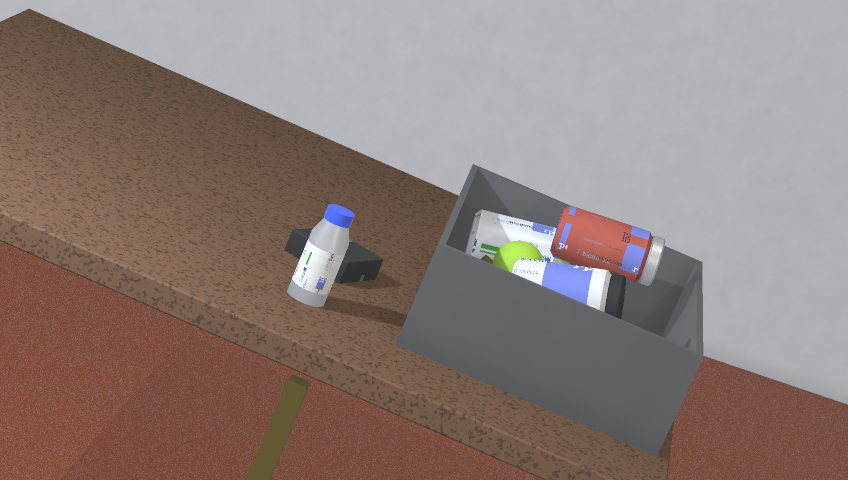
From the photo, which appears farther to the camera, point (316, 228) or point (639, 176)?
point (639, 176)

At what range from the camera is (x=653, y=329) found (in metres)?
2.892

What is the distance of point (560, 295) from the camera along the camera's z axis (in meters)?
2.489

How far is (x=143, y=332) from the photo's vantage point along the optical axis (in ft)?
16.453

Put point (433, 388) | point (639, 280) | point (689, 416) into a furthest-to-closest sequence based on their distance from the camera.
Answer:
point (689, 416), point (639, 280), point (433, 388)

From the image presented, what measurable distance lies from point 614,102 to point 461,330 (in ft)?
12.491

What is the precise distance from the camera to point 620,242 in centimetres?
273.3

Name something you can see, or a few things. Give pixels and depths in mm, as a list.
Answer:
- jar (607, 245): 2732 mm

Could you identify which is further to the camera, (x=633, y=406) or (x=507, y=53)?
(x=507, y=53)

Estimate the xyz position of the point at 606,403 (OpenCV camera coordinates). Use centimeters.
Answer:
(19.2, 17.2, 251.1)

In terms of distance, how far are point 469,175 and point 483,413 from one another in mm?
462

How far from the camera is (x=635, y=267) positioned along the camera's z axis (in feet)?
8.971

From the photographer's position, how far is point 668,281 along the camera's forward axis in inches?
113.23

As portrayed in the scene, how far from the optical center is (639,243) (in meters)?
2.734

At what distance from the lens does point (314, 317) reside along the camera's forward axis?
2.498 meters

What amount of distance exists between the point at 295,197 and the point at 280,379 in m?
2.221

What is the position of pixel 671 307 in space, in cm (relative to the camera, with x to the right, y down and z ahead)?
(29.9, 8.1, 288.3)

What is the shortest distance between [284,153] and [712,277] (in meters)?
3.558
